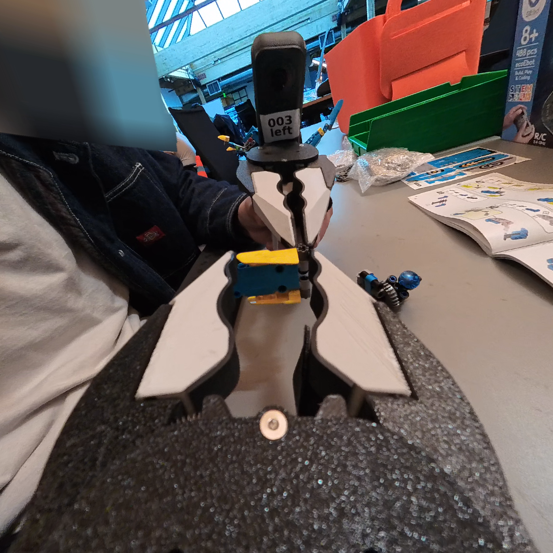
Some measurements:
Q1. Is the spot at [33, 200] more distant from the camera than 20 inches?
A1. No.

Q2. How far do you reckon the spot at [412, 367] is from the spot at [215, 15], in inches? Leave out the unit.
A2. 286.4

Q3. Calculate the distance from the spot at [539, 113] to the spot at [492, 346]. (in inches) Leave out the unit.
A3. 18.0

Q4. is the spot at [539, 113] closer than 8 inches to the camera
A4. No.

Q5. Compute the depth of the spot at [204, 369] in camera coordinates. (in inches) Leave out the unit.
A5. 2.7

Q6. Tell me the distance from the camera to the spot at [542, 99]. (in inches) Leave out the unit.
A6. 14.2

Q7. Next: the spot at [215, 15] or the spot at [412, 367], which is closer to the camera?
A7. spot at [412, 367]

